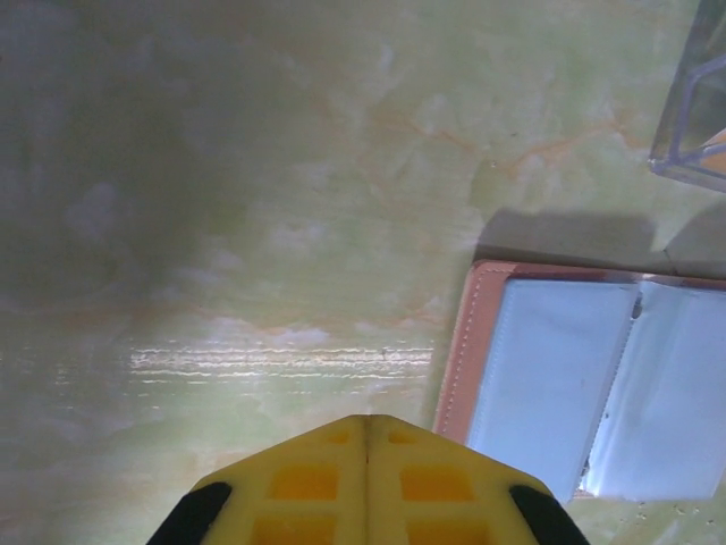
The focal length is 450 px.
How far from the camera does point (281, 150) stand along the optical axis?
0.389ft

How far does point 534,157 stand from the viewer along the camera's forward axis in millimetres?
144

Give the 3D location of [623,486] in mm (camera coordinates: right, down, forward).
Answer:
(114, 93, 192)

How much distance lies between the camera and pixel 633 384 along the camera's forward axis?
0.572 feet

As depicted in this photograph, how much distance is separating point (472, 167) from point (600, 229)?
61 millimetres

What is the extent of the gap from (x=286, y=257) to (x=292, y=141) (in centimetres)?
3.2

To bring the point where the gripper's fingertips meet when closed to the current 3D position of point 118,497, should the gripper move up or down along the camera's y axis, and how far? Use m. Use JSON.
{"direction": "down", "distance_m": 0.037}

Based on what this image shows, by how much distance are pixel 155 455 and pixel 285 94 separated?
4.32 inches

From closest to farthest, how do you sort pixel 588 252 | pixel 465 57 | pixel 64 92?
pixel 64 92
pixel 465 57
pixel 588 252

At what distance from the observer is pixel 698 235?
7.07 inches

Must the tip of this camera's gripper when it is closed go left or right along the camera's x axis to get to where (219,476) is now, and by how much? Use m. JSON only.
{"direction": "left", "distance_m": 0.023}

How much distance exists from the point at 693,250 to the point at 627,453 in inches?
3.52

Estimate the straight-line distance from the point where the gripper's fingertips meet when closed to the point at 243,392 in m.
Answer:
0.06

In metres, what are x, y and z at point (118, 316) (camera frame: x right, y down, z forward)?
(-0.065, 0.012, 0.117)

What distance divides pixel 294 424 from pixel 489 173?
102 mm

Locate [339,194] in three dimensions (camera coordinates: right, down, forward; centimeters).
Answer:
(-0.7, -2.2, 12.7)

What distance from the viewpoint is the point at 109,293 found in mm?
115

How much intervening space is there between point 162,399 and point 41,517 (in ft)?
0.16

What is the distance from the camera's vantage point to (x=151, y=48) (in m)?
0.10

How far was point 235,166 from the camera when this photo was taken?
0.12 metres

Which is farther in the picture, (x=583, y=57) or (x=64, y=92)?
(x=583, y=57)

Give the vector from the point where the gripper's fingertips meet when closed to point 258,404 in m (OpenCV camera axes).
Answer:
(-0.033, 0.011, 0.042)

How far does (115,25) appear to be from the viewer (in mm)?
99

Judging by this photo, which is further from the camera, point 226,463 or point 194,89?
point 226,463

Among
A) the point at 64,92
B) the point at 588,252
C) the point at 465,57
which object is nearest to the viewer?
the point at 64,92

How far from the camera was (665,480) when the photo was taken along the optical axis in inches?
7.88

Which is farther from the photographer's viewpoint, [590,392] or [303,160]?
[590,392]
